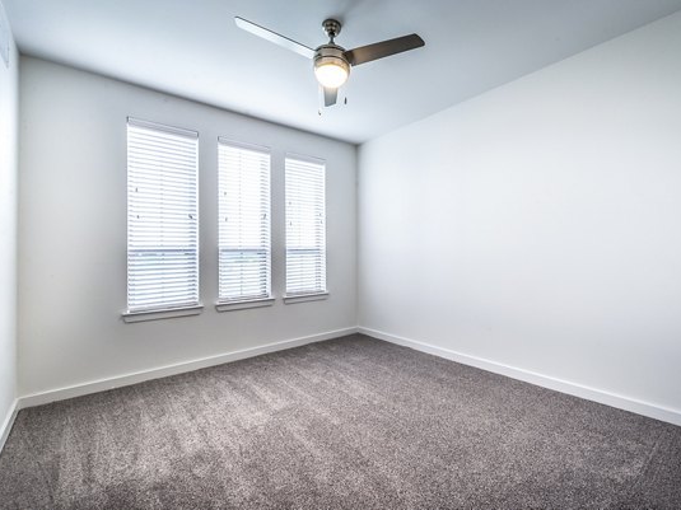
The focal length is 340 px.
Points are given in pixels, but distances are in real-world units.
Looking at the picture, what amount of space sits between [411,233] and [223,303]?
2.32 metres

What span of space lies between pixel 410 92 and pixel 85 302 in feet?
11.5

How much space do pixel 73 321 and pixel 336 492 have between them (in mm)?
2618

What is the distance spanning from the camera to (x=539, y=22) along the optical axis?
7.45ft

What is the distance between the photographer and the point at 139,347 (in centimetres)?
322

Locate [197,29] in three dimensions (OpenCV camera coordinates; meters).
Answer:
(-0.99, -1.57, 2.41)

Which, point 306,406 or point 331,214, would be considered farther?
point 331,214

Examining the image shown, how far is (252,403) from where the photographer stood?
2744 millimetres

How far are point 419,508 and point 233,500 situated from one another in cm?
90

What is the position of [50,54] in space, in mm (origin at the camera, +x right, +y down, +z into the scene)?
(-2242, -1558, 2720)

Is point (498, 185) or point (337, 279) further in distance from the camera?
point (337, 279)

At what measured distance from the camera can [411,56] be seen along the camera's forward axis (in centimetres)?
268

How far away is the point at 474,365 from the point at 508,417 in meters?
1.05

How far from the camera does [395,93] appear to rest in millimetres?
3309

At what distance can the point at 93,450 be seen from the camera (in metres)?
2.15

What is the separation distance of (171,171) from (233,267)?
1.15 meters

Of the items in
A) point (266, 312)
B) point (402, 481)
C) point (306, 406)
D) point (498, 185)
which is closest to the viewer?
point (402, 481)

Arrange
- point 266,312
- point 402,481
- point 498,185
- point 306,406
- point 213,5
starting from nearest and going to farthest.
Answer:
point 402,481 < point 213,5 < point 306,406 < point 498,185 < point 266,312

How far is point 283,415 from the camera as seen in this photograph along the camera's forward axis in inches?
100

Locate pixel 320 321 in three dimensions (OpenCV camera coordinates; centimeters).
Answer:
(-26, 88, 454)

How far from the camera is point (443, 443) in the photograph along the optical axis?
2118 mm

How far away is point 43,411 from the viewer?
8.76ft
